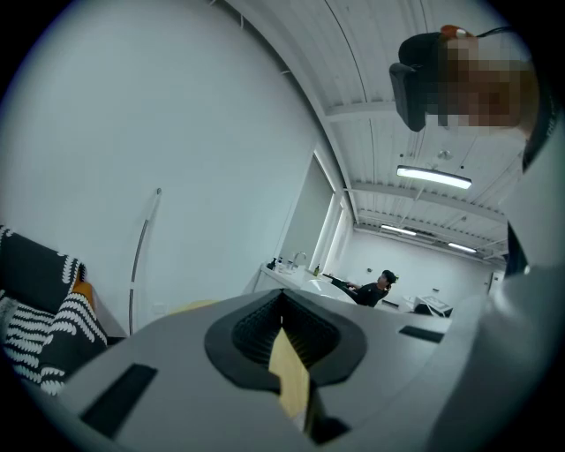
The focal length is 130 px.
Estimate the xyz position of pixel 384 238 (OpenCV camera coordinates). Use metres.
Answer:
(3.167, 0.401, 3.639)

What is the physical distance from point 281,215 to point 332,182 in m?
1.608

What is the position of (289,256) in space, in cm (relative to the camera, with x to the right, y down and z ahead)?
(7.0, 40.4, 175.1)

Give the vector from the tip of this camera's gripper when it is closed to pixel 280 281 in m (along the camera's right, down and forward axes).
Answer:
(-0.038, 0.409, 0.966)

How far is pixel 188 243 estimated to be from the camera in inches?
27.23

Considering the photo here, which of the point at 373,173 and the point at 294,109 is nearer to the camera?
the point at 294,109

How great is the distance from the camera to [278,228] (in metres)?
1.307

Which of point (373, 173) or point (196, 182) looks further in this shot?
point (373, 173)

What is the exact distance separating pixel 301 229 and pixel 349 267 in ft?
10.016

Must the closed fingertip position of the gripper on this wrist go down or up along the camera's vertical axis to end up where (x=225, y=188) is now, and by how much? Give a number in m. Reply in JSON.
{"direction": "up", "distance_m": 0.298}

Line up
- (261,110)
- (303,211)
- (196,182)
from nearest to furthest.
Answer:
1. (196,182)
2. (261,110)
3. (303,211)

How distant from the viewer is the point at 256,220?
1.073m

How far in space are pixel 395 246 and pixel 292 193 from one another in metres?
4.041

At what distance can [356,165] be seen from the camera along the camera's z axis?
2120 mm

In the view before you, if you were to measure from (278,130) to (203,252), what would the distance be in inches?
45.41

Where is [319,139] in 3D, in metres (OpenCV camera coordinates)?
(0.473, -1.159, 1.588)

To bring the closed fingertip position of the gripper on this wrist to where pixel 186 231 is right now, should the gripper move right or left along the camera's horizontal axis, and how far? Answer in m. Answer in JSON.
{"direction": "left", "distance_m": 0.568}

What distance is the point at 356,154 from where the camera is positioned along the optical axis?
6.167ft

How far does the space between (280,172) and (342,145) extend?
139.2 cm

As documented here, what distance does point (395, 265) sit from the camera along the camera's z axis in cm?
330.1

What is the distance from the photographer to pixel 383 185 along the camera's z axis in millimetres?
2220

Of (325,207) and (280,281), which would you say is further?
(325,207)

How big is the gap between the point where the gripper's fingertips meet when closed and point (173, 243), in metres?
0.810

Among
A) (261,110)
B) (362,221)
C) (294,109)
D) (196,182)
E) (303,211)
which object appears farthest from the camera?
(362,221)

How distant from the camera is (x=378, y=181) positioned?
221.7 cm

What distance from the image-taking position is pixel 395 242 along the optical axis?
11.282 ft

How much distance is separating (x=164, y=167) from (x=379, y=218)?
14.083ft
